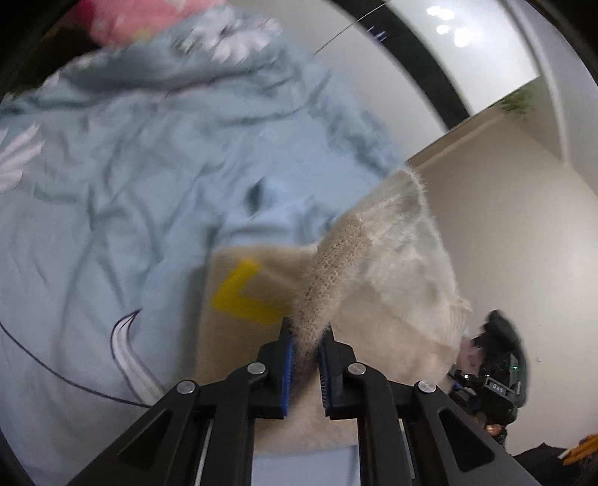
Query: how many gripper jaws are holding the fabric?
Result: two
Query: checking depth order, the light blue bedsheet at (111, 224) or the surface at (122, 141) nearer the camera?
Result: the light blue bedsheet at (111, 224)
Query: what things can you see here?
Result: a beige knitted cloth, a rumpled bedsheet, a pink fabric item, a black gripper, a white cabinet and another dark device off to the right.
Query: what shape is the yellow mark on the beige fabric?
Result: like an l or a v
